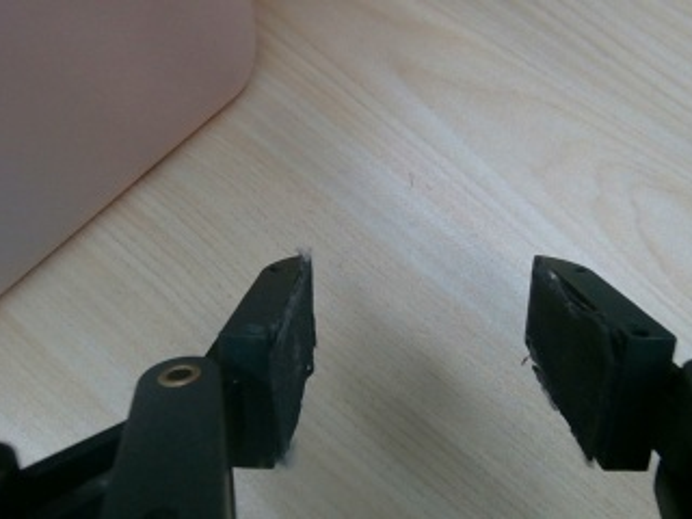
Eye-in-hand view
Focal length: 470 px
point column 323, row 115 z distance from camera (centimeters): 15.2
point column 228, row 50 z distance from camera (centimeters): 13.5
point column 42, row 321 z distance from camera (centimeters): 13.1
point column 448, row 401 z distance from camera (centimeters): 12.7
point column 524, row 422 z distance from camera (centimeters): 12.6
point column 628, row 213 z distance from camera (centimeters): 14.5
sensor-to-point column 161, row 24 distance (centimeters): 11.2
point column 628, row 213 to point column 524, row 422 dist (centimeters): 7.6
